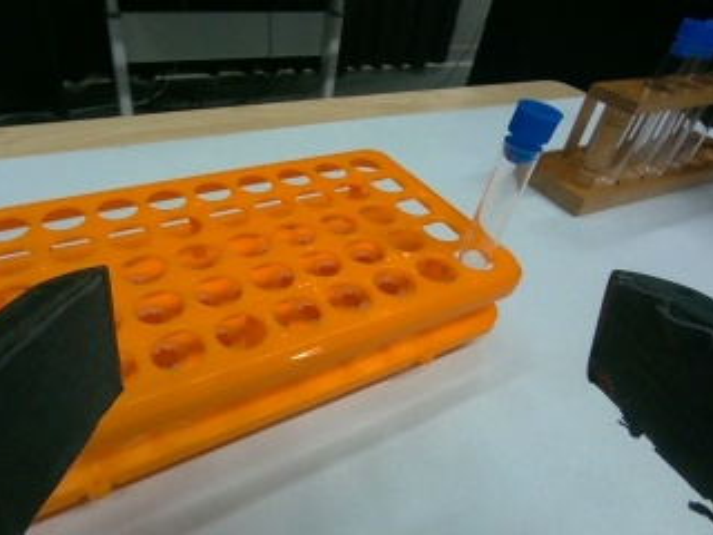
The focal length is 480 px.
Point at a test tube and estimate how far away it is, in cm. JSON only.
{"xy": [535, 119], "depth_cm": 16.9}
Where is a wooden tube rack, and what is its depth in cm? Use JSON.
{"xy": [564, 179], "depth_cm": 36.1}
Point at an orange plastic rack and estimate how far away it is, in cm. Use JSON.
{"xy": [295, 290], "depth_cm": 18.7}
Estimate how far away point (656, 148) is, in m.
0.36
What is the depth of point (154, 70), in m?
2.03
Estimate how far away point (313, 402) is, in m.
0.19
